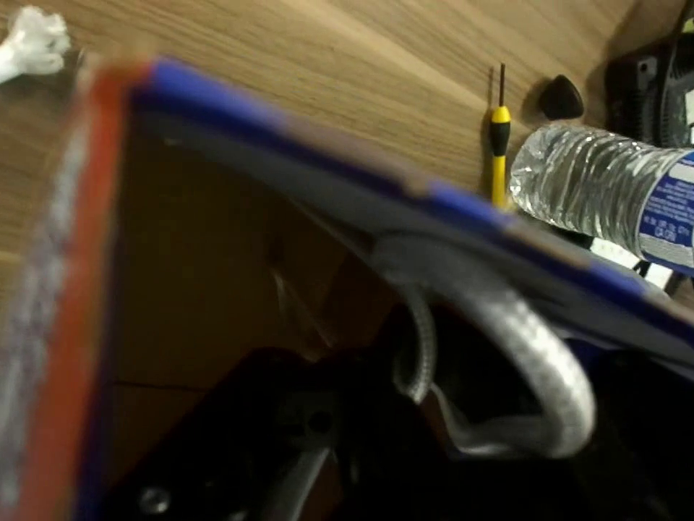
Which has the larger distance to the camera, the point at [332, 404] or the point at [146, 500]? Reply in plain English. Comparing the point at [146, 500] and the point at [332, 404], the more distant object is the point at [332, 404].
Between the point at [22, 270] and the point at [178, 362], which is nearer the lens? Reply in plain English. In this photo, of the point at [178, 362] and the point at [22, 270], the one closer to the camera is the point at [22, 270].
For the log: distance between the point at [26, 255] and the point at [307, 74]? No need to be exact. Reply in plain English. The point at [307, 74] lies at a distance from the point at [26, 255] of about 16 centimetres.
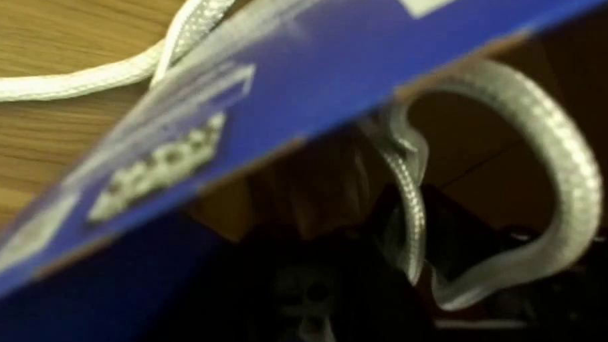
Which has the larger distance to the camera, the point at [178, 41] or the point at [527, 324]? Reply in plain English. Comparing the point at [527, 324] and the point at [178, 41], the more distant object is the point at [178, 41].
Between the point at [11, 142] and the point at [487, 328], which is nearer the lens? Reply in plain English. In this photo, of the point at [487, 328] and the point at [11, 142], the one closer to the camera is the point at [487, 328].
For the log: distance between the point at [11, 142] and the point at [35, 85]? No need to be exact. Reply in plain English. The point at [35, 85] lies at a distance from the point at [11, 142] of about 4 centimetres.
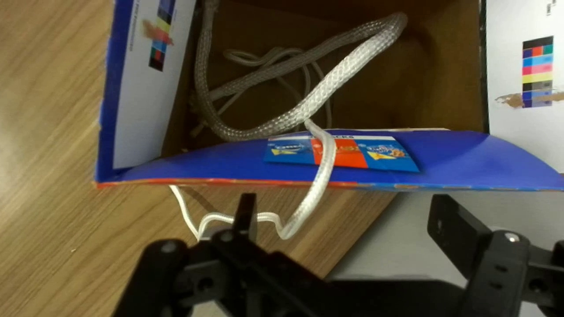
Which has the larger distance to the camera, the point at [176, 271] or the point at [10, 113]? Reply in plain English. Comparing the point at [10, 113] and the point at [176, 271], the more distant object is the point at [10, 113].
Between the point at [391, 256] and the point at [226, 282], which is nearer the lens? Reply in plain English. In this photo, of the point at [226, 282] and the point at [391, 256], the one closer to the camera is the point at [226, 282].
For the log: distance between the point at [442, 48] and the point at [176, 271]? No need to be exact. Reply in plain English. The point at [176, 271] lies at a distance from the point at [442, 48] of about 30 centimetres.
